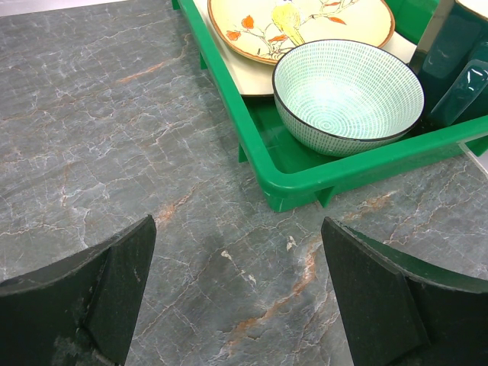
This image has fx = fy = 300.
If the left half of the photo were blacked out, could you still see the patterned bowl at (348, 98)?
yes

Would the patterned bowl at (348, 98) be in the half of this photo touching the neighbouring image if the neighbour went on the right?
yes

